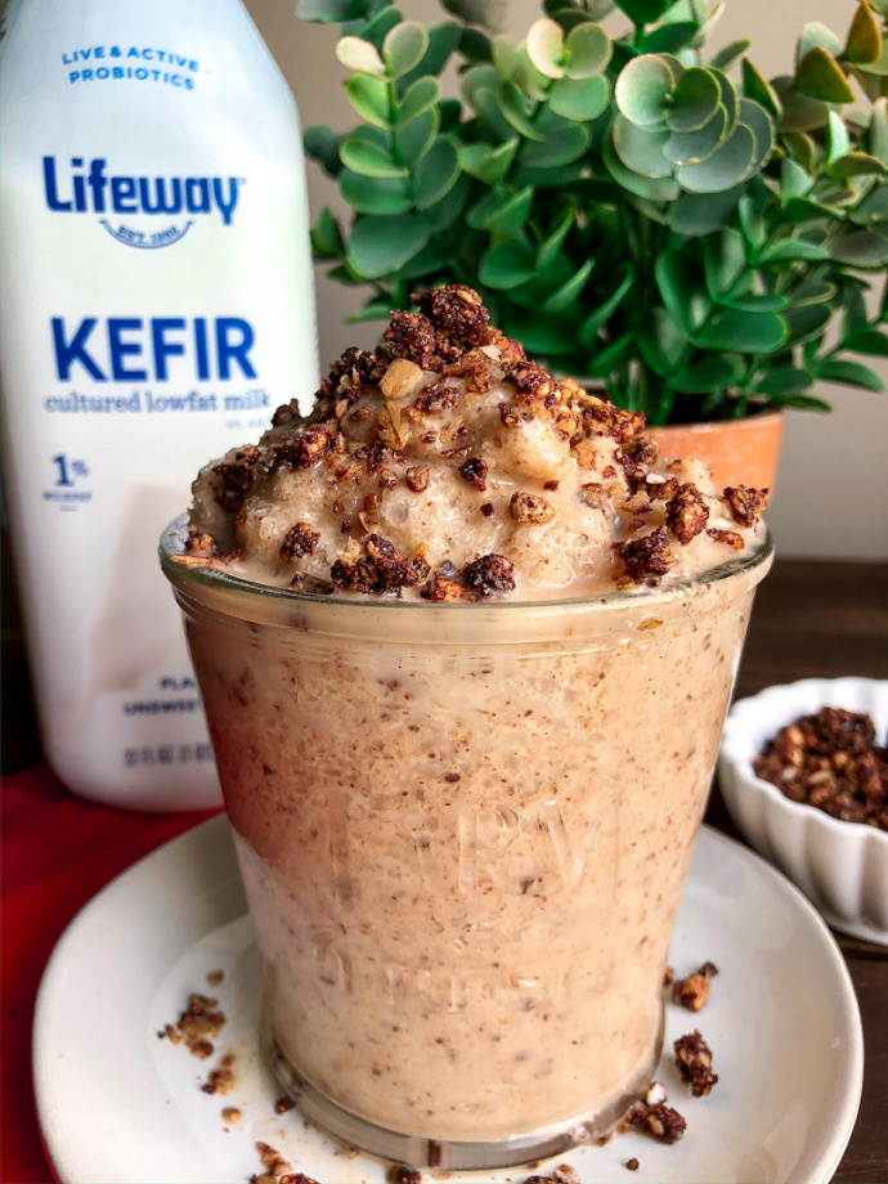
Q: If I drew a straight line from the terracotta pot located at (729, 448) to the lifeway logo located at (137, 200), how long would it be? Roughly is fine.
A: It's about 15 cm.
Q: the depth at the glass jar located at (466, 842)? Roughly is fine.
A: 23 cm.
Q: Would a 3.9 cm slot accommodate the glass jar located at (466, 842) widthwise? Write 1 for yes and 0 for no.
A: 0
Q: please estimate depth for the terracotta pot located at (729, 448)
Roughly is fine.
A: 36 cm.
